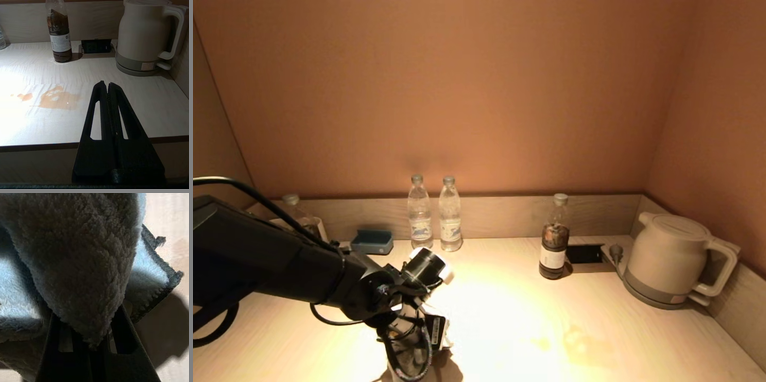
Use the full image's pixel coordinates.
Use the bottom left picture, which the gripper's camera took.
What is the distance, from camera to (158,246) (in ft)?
0.508

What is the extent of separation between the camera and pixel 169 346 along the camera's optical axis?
0.182 m

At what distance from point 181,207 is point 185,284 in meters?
0.049

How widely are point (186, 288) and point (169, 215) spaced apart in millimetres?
50

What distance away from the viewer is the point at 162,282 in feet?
0.428

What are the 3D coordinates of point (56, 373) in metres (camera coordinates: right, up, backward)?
(-0.012, -0.028, -0.077)

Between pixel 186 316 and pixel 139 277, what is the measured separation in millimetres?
67

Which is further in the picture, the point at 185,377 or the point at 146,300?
the point at 185,377

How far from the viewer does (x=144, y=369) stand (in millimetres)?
80

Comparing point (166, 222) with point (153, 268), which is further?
point (166, 222)

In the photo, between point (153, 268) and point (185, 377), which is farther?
point (185, 377)

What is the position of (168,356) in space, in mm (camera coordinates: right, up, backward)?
(54, -50, -184)

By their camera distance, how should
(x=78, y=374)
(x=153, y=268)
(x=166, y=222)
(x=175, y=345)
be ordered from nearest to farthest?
(x=78, y=374) < (x=153, y=268) < (x=166, y=222) < (x=175, y=345)

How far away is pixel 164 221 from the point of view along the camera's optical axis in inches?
6.06

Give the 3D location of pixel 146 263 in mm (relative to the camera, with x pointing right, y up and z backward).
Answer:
(26, 12, -128)

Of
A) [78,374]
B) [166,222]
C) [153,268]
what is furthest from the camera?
[166,222]

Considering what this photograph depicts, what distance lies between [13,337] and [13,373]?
6.0 centimetres

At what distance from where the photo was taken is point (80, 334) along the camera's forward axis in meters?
0.093

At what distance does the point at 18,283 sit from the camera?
0.367ft

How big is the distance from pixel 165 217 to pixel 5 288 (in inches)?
4.08

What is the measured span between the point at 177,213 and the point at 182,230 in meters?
0.011

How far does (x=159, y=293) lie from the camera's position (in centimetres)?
13.2

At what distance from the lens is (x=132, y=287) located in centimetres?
13.0
